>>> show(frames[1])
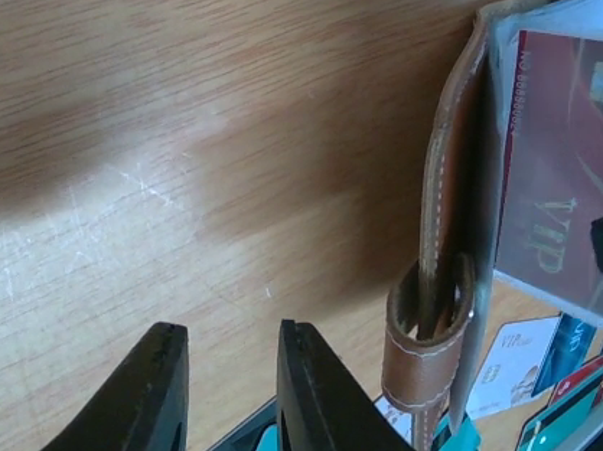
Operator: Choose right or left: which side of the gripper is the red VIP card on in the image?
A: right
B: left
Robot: A: right
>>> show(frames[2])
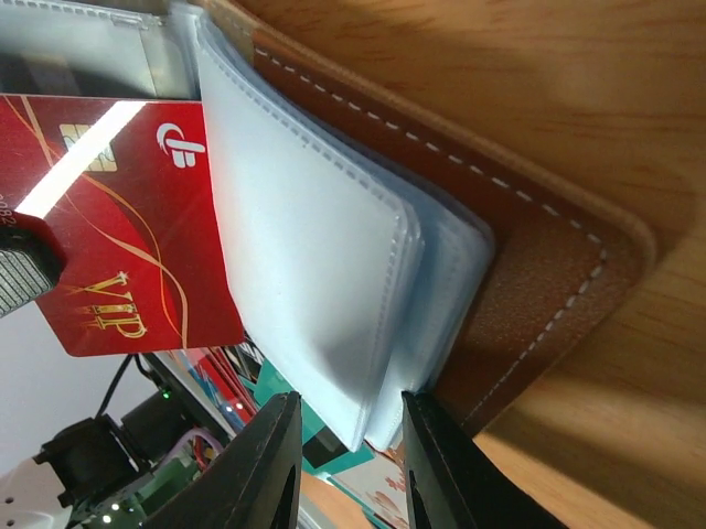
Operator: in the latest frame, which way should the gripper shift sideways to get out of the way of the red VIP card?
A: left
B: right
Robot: B: right
